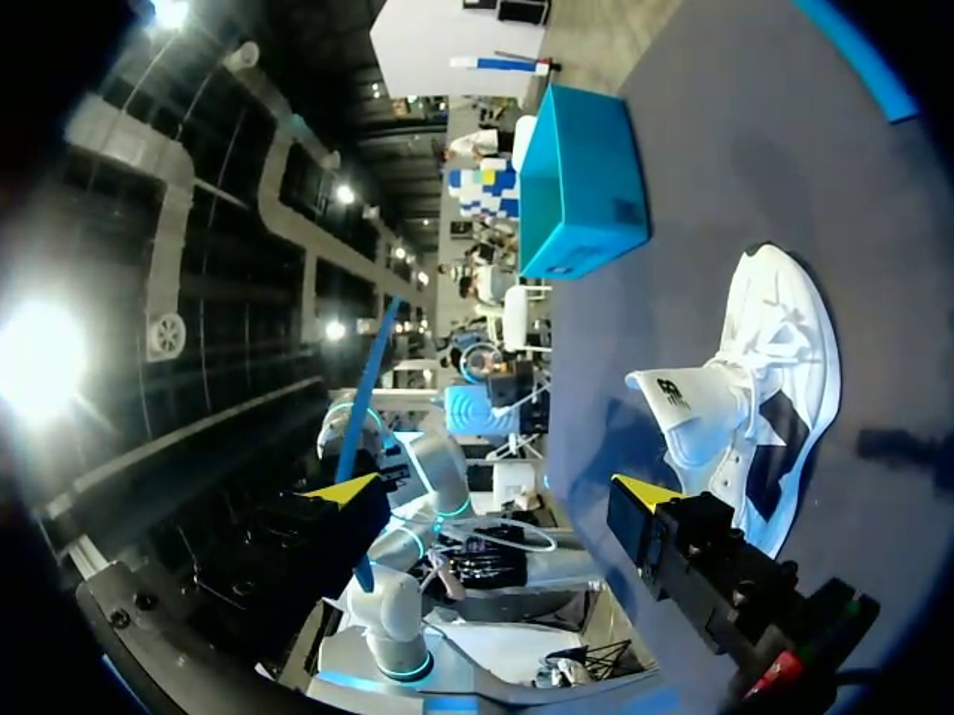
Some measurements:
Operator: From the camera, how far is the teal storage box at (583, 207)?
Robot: around 39.0 centimeters
